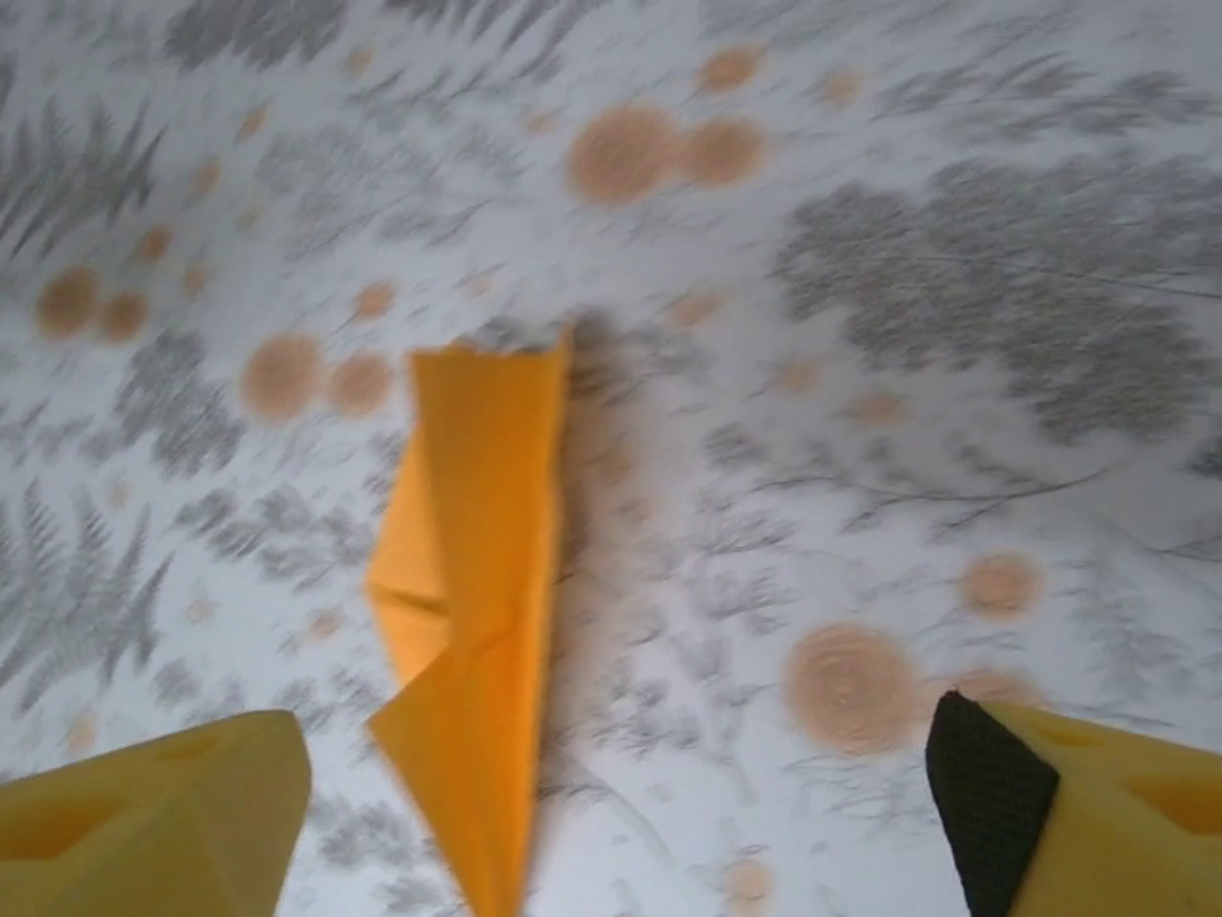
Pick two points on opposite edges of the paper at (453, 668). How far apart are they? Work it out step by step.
True span ≈ 15.6 cm
Endpoints: (437, 841), (483, 354)
Span in pixels = √((483 - 437)² + (841 - 354)²) = 489 px
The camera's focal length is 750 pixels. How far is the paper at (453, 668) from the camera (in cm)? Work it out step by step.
Depth = focal length · true span / span in pixels = 750 · 15.6 / 489 = 23.9 cm
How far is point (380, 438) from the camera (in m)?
0.302
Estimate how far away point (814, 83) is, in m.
0.287
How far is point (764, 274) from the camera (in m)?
0.273
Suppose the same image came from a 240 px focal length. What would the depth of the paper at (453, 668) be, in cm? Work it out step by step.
Depth = focal length · true span / span in pixels = 240 · 15.6 / 489 = 7.7 cm
